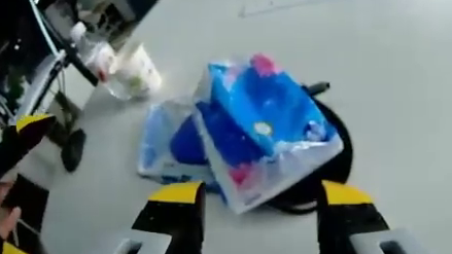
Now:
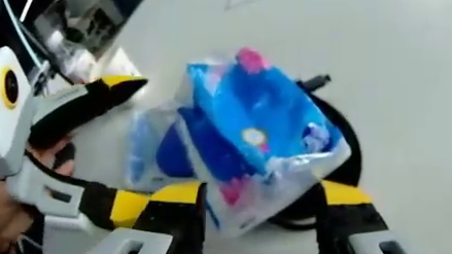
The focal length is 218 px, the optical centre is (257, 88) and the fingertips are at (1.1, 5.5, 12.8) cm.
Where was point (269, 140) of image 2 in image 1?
[275, 132]
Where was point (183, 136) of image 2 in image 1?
[199, 127]
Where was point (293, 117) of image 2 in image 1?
[297, 115]
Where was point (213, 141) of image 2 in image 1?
[227, 131]
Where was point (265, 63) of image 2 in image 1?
[275, 68]
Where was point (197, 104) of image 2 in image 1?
[214, 99]
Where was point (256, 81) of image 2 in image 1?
[267, 83]
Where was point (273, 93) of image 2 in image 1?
[280, 93]
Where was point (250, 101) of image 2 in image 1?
[261, 99]
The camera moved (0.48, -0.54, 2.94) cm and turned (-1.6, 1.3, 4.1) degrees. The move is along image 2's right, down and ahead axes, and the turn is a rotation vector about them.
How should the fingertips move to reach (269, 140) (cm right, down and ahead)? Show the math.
In image 1: (275, 132)
Lens distortion: small
Corrected for the turn = (275, 132) rotated by (1.6, -1.3, -4.1) degrees = (273, 124)
Shift in y = 124 - 140 = -16 px
Pixels from centre = 124 - 88 = 36 px
Depth = (focal length * move down - pixels from centre * move ahead) / shift = (218 * (-0.54) - 36 * 2.94) / (-16) = (-117.72 - 105.84) / (-16) = -223.56 / (-16) = 14.0 cm
Right of the camera = (x - centre x) * depth / focal length = (269 - 257) * 14.0 / 218 = 0.8 cm
Down from the camera = (y - centre y) * depth / focal length = (140 - 88) * 14.0 / 218 = 3.3 cm
From the fingertips = (right, down, depth) - fingertips = (0.8, 3.3, 14.0) - (1.1, 5.5, 12.8) = (-0.3, -2.2, 1.2) cm
Between the fingers? no
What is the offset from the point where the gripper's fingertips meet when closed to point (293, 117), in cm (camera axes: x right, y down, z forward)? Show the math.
In image 1: (297, 115)
Lens distortion: small
Corrected for the turn = (297, 115) rotated by (1.6, -1.3, -4.1) degrees = (293, 106)
Shift in y = 106 - 117 = -11 px
Pixels from centre = 106 - 88 = 18 px
Depth = (focal length * move down - pixels from centre * move ahead) / shift = (218 * (-0.54) - 18 * 2.94) / (-11) = (-117.72 - 52.92) / (-11) = -170.64 / (-11) = 15.5 cm
Right of the camera = (x - centre x) * depth / focal length = (293 - 257) * 15.5 / 218 = 2.6 cm
Down from the camera = (y - centre y) * depth / focal length = (117 - 88) * 15.5 / 218 = 2.1 cm
From the fingertips = (right, down, depth) - fingertips = (2.6, 2.1, 15.5) - (1.1, 5.5, 12.8) = (1.5, -3.4, 2.7) cm
Between the fingers? no
